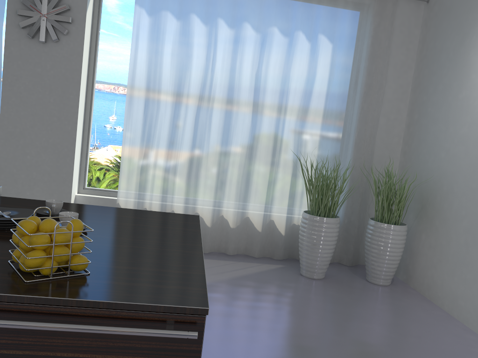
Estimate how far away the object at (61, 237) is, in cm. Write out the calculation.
Endpoints: (51, 236), (70, 236)
Physical span ≈ 6.0 cm
Span in pixels = 70 - 51 = 19 px
Focal length ≈ 410 px
Distance = focal length * physical span / span in pixels = 410 * 6.0 / 19 = 129.5 cm
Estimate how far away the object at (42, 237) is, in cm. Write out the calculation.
Endpoints: (31, 238), (50, 238)
Physical span ≈ 6.0 cm
Span in pixels = 50 - 31 = 19 px
Distance = focal length * physical span / span in pixels = 410 * 6.0 / 19 = 129.5 cm
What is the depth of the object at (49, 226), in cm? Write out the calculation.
Endpoints: (39, 225), (56, 225)
Physical span ≈ 5.2 cm
Span in pixels = 56 - 39 = 17 px
Distance = focal length * physical span / span in pixels = 410 * 5.2 / 17 = 125.4 cm
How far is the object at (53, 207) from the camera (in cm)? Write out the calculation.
Endpoints: (35, 210), (61, 210)
Physical span ≈ 12.6 cm
Span in pixels = 61 - 35 = 26 px
Distance = focal length * physical span / span in pixels = 410 * 12.6 / 26 = 198.7 cm
